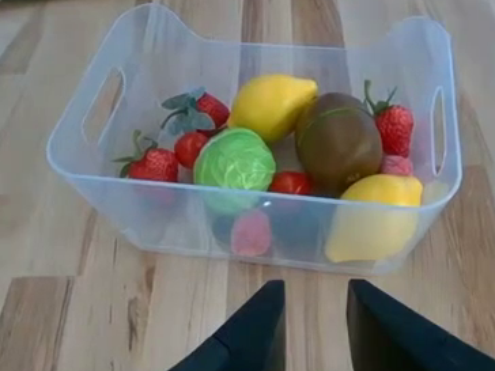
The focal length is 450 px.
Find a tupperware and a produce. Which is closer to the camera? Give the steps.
Tupperware: pixel (161, 60), depth ≈ 31.7 cm
Produce: pixel (276, 94), depth ≈ 28.3 cm
Depths: 28.3 < 31.7
Closer to the camera: produce
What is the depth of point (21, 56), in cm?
38.3
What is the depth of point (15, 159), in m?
0.318
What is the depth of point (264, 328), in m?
0.079
